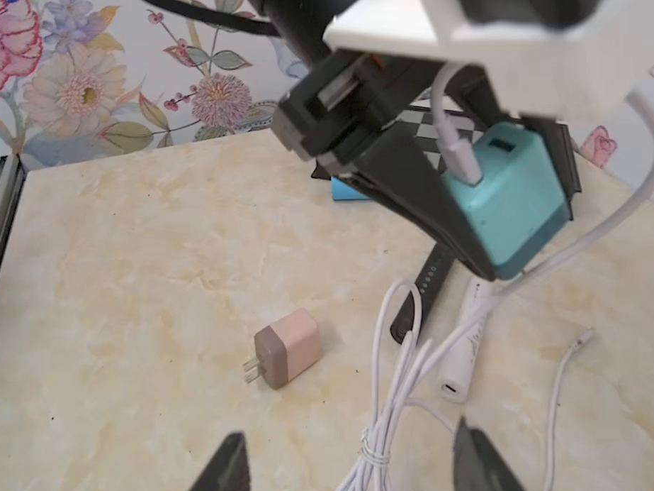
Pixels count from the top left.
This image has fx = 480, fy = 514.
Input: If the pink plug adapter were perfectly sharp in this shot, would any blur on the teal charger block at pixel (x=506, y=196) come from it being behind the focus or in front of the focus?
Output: in front of the focus
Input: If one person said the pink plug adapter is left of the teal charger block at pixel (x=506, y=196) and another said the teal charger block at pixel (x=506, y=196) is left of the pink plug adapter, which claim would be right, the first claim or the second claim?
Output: the first claim
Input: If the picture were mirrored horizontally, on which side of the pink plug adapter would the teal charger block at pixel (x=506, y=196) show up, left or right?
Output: left
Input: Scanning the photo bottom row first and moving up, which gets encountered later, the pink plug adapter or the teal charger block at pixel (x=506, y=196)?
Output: the teal charger block
